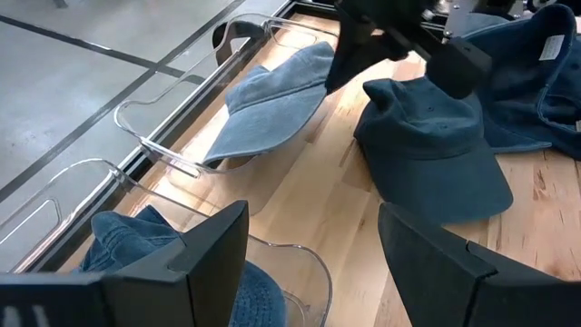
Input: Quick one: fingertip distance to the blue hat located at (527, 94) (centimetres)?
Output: 43.2 cm
